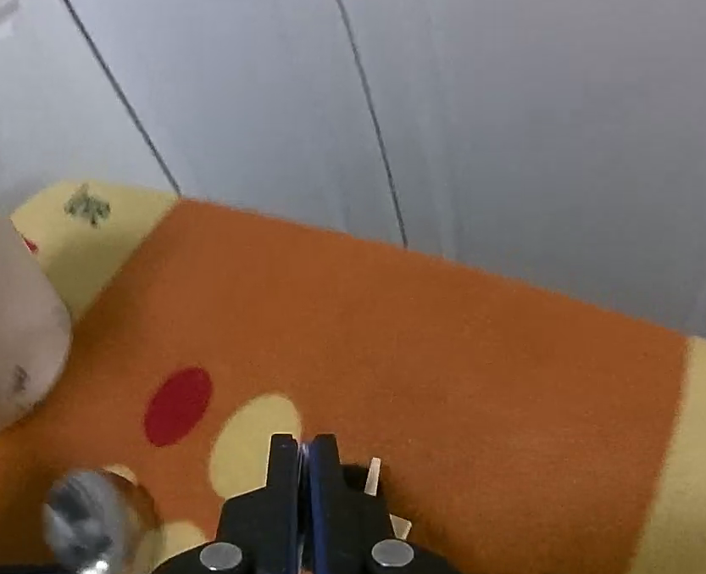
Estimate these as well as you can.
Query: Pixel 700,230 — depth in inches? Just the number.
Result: 16.1
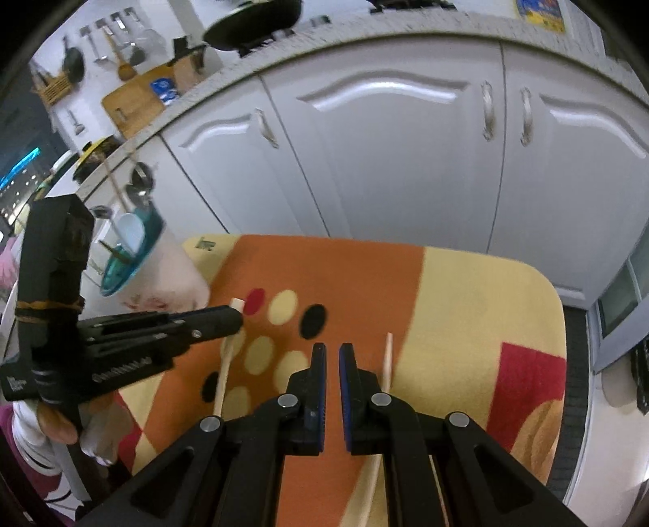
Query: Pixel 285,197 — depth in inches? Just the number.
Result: 25.9
